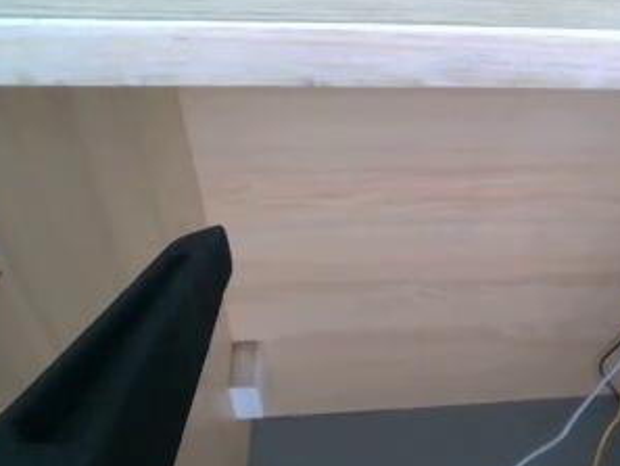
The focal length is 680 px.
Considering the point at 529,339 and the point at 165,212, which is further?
the point at 529,339

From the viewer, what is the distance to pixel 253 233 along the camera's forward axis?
850mm

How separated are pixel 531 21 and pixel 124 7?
0.356 ft

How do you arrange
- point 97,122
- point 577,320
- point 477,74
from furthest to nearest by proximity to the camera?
point 577,320 > point 97,122 > point 477,74

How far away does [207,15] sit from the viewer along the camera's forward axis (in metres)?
0.193

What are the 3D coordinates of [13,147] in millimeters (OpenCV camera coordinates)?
(-146, -42, 384)

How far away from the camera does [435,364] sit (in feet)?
3.455

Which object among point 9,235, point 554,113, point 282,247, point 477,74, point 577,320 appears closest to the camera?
point 477,74

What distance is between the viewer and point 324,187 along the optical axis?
0.803 m

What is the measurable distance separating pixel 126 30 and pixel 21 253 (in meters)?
0.226

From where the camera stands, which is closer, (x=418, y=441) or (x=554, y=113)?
(x=554, y=113)

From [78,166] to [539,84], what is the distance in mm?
339

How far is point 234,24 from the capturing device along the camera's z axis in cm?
19.0

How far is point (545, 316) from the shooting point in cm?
97.5

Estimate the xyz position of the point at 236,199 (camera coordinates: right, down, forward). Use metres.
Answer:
(-0.080, -0.036, 0.813)

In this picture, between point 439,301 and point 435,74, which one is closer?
point 435,74

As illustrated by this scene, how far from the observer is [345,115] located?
0.739 meters

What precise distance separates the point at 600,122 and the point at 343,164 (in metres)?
0.293

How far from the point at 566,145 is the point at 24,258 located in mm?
587

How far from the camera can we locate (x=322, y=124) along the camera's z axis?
29.41 inches

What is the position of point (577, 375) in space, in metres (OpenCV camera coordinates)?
(0.438, 0.236, 1.082)

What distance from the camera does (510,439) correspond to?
3.509 feet

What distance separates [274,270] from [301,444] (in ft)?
1.137
